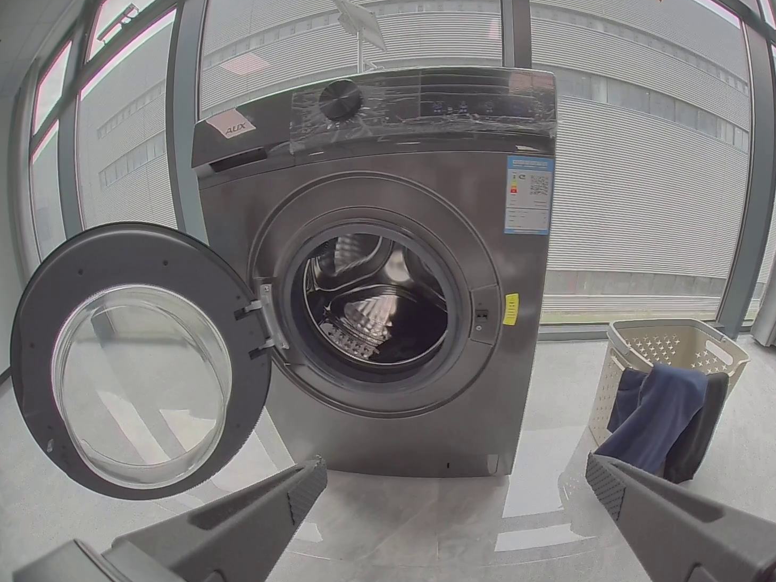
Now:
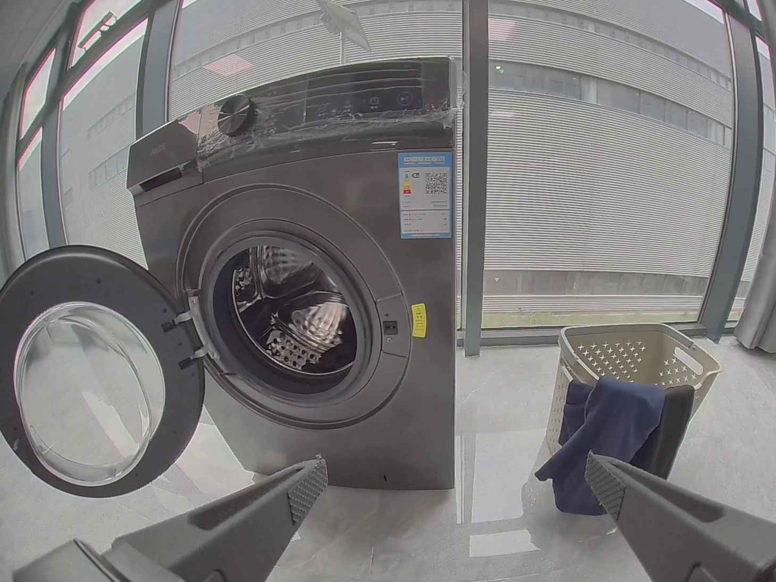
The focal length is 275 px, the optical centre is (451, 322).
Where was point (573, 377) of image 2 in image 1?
[625, 365]
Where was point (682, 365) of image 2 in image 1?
[713, 356]
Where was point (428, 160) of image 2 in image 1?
[533, 164]
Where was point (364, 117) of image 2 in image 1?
[480, 118]
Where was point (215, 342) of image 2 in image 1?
[286, 332]
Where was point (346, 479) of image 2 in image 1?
[404, 468]
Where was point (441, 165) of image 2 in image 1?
[544, 170]
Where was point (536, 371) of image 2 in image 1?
[571, 365]
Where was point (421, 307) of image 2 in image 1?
[515, 297]
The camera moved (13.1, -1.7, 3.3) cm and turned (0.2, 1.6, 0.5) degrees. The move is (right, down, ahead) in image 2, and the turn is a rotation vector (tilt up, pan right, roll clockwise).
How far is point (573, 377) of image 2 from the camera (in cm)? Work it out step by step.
Same point in image 1: (625, 365)
Lens distortion: too large to triangulate
Depth ≈ 56.6 cm
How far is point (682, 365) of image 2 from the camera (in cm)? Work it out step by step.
Same point in image 1: (713, 356)
Lens distortion: too large to triangulate
Depth ≈ 61.4 cm
